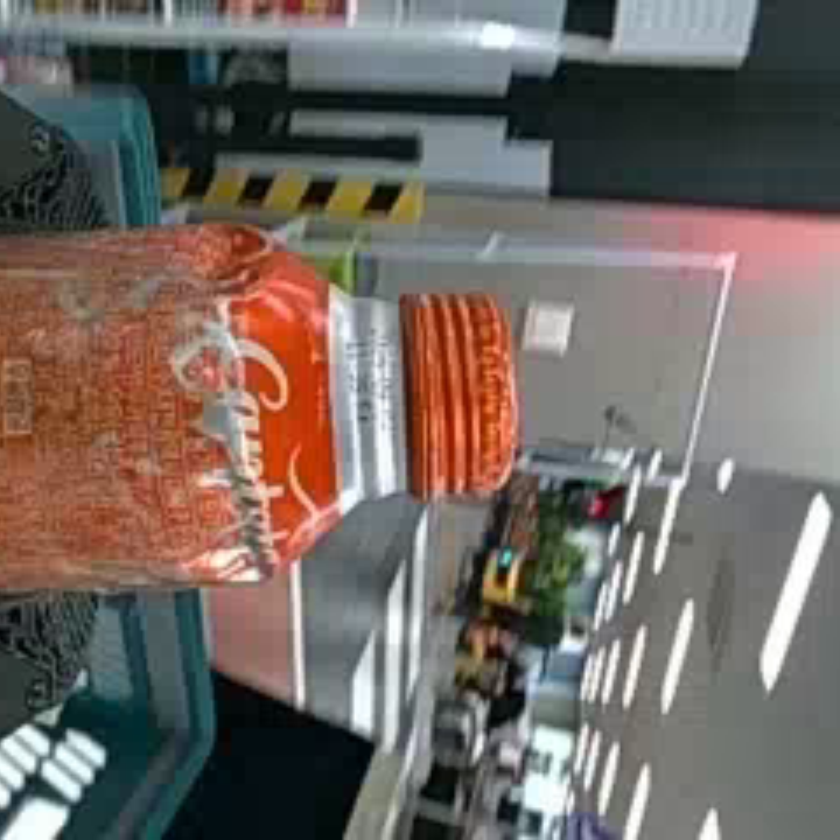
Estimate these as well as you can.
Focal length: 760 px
Someone wants to drag the ribbed red-orange cap at (453,323) to the orange bottle. Do they drag it right or left in the picture?
=> left
Is the 0.9 cm opening of the gripper too small for the ribbed red-orange cap at (453,323)? Yes or no?
=> yes
